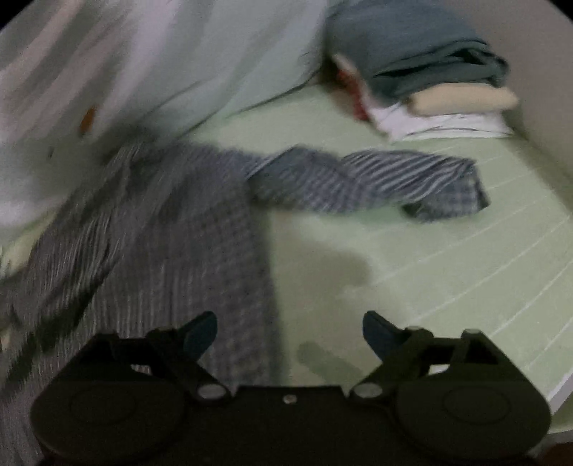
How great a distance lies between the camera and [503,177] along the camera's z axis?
0.231m

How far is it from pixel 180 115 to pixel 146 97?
0.088m

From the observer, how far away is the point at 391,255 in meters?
0.208

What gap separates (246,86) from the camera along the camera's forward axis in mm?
482

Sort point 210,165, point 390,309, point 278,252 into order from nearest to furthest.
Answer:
1. point 390,309
2. point 278,252
3. point 210,165

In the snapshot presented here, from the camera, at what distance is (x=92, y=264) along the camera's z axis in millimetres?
272

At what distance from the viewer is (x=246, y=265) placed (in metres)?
0.226

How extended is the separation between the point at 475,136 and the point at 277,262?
32.2 centimetres

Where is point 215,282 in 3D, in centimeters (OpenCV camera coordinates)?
(-6.6, 2.9, 22.2)

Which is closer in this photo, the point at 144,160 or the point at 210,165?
the point at 210,165

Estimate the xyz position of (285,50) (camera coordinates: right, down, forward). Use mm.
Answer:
(-15, -398, 430)

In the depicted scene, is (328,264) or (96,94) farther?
(96,94)

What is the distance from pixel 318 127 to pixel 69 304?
42.0 cm

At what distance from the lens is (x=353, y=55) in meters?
0.298

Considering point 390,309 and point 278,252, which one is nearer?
point 390,309

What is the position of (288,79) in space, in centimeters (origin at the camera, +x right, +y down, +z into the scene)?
(-0.9, -36.1, 48.7)

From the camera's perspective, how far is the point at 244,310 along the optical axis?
7.96 inches

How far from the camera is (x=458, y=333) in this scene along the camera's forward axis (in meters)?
0.156

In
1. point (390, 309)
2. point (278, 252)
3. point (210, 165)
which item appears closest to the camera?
point (390, 309)

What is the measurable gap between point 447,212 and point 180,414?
0.253 m

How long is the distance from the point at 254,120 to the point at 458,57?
34.8cm

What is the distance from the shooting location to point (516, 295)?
15.6 centimetres

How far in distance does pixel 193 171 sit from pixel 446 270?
301 mm
